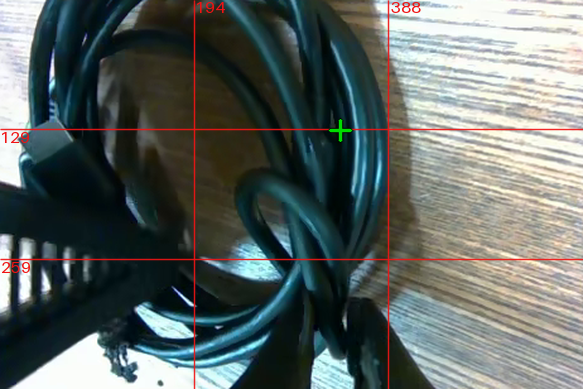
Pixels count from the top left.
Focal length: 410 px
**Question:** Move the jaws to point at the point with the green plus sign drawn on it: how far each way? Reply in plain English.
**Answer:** Just 0.0 in right and 1.5 in up.

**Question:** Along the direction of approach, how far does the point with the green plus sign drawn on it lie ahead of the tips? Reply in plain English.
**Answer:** 0.8 in along the approach axis.

